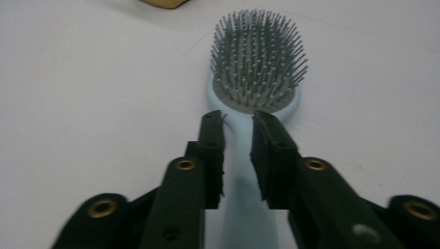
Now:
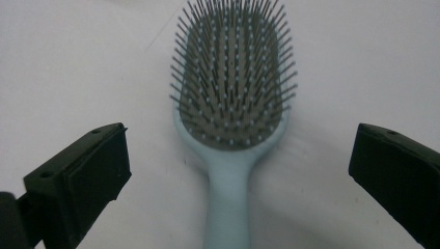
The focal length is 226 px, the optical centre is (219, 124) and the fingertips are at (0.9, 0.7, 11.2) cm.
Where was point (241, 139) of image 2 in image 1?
[262, 105]
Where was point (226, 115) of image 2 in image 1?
[251, 87]
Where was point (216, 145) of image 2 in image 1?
[242, 109]
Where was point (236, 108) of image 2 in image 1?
[258, 82]
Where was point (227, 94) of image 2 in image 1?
[252, 74]
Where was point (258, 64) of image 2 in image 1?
[277, 55]
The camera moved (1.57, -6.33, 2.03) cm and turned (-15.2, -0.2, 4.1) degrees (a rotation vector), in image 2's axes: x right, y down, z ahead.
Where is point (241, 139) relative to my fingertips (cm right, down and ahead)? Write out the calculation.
Same point in image 1: (262, 105)
Lens distortion: small
Corrected for the turn = (262, 105) rotated by (15.2, 0.2, -4.1) degrees = (262, 38)
Parallax in y = 38 - 139 = -101 px
Pixels from centre = 38 - 124 = -86 px
Depth = (focal length · move down - pixels from centre · move ahead) / parallax = (226 · (-6.33) - (-86) · 2.03) / (-101) = (-1430.58 - (-174.58)) / (-101) = -1256 / (-101) = 12.4 cm
Right of the camera = (x - centre x) · depth / focal length = (241 - 219) · 12.4 / 226 = 1.2 cm
Down from the camera = (y - centre y) · depth / focal length = (139 - 124) · 12.4 / 226 = 0.8 cm
Offset = (right, down, depth) - fingertips = (1.2, 0.8, 12.4) - (0.9, 0.7, 11.2) = (0.3, 0.1, 1.2) cm
Would closing now pinch that exact spot? maybe
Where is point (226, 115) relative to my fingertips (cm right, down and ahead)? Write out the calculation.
Same point in image 1: (251, 87)
Lens distortion: small
Corrected for the turn = (251, 87) rotated by (15.2, 0.2, -4.1) degrees = (249, 19)
Parallax in y = 19 - 115 = -96 px
Pixels from centre = 19 - 124 = -105 px
Depth = (focal length · move down - pixels from centre · move ahead) / parallax = (226 · (-6.33) - (-105) · 2.03) / (-96) = (-1430.58 - (-213.15)) / (-96) = -1217.43 / (-96) = 12.7 cm
Right of the camera = (x - centre x) · depth / focal length = (226 - 219) · 12.7 / 226 = 0.4 cm
Down from the camera = (y - centre y) · depth / focal length = (115 - 124) · 12.7 / 226 = -0.5 cm
Offset = (right, down, depth) - fingertips = (0.4, -0.5, 12.7) - (0.9, 0.7, 11.2) = (-0.5, -1.2, 1.5) cm
Would closing now pinch that exact spot? no
